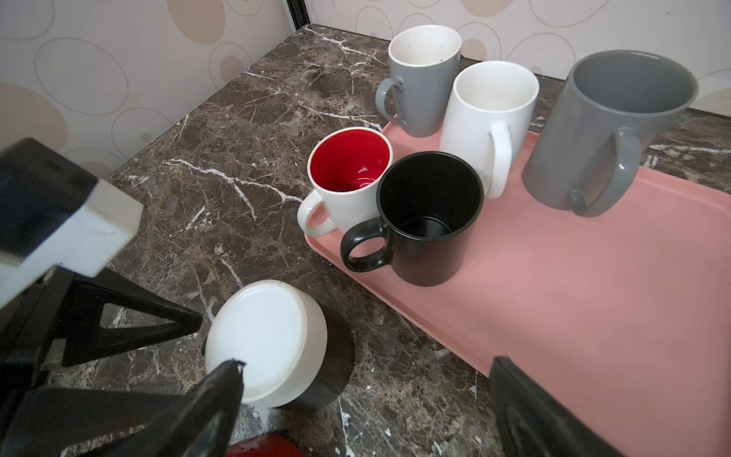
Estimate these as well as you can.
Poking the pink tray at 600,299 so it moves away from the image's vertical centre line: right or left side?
Left.
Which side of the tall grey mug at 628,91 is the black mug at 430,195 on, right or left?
Left.
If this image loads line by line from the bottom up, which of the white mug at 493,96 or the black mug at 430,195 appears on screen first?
The black mug.
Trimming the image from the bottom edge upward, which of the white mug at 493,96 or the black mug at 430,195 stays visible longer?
The white mug.
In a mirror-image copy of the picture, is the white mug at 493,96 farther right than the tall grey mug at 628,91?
Yes.
